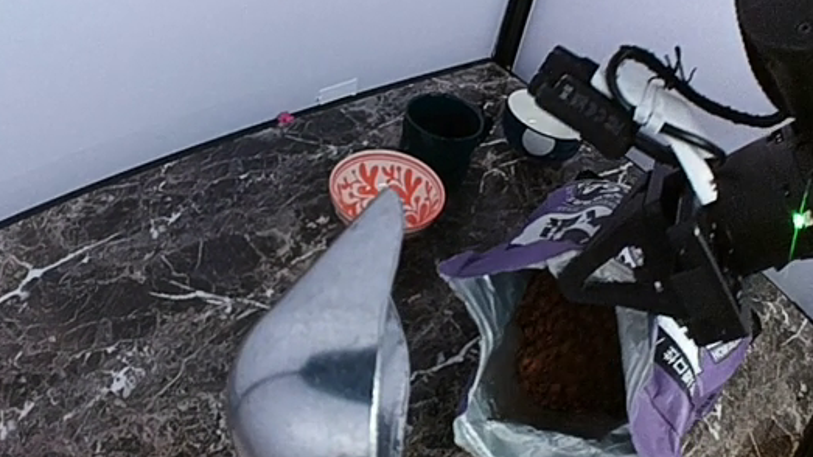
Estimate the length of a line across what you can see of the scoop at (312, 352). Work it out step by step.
Actual size ≈ 3.5 cm
Edge pixels: (238, 356), (405, 349)
Size in pixels = √((405 − 238)² + (356 − 349)²) = 167 px
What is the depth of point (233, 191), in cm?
57.6
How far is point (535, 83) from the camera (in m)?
0.226
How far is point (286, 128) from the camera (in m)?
0.664
